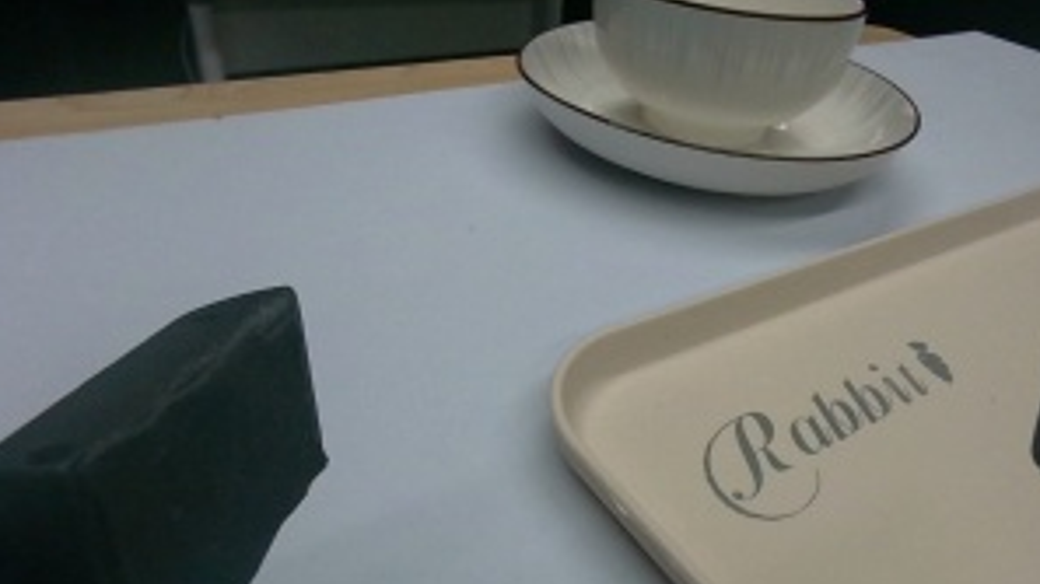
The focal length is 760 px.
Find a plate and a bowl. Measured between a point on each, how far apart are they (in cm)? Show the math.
Plate: pixel (786, 166), depth ≈ 27.8 cm
Bowl: pixel (730, 33), depth ≈ 27.7 cm
Gap in the image plane ≈ 5.3 cm
Depth gap = 27.8 − 27.7 = 0.1 cm
Distance = √(gap in the image plane² + depth gap²) = √(5.3² + 0.1²) = 5.3 cm
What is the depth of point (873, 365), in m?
0.230
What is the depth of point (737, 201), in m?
0.318
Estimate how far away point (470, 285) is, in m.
0.239
